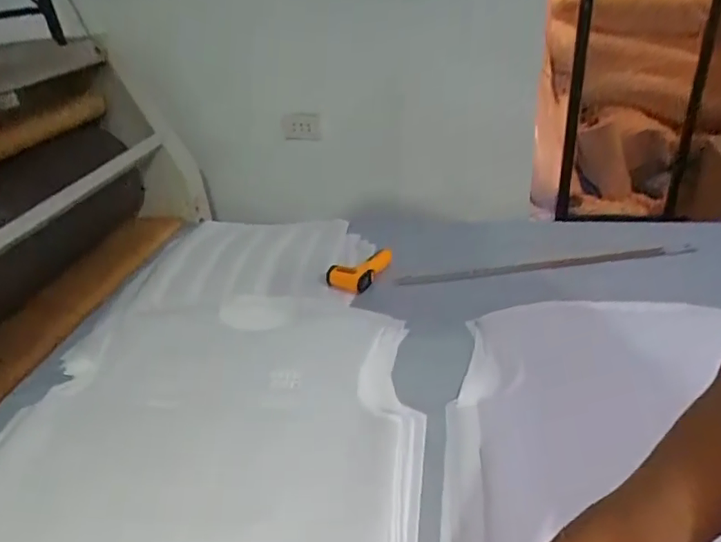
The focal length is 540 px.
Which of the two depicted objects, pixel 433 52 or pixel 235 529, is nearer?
pixel 235 529

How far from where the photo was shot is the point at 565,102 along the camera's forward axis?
2505 mm

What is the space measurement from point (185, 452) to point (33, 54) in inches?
36.64

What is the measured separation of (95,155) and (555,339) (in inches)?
43.23

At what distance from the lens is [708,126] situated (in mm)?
2246

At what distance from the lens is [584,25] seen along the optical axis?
2341 mm

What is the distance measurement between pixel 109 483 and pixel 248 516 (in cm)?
20.3

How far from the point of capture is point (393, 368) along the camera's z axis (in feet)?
3.010

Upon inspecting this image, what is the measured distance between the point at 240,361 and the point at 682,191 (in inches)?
84.31

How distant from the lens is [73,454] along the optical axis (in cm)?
74.6

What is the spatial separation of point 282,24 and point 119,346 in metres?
0.672

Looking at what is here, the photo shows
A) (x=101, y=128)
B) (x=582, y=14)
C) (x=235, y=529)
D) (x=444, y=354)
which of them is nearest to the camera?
(x=235, y=529)

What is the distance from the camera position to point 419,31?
2.456 ft

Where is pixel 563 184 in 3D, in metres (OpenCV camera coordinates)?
(0.954, -0.403, 2.540)

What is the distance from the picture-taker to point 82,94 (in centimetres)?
109.7

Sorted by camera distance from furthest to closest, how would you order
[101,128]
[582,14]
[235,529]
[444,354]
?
[582,14], [101,128], [444,354], [235,529]

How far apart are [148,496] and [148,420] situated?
0.150m

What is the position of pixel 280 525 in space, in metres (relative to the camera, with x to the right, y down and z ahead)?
(-0.098, 0.312, 0.666)

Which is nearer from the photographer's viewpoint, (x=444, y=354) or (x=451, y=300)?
(x=444, y=354)

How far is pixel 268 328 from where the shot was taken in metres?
1.001

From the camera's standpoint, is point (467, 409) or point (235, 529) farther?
point (467, 409)

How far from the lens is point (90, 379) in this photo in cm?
88.5

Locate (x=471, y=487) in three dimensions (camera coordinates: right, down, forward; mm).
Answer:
(146, 286, 715)
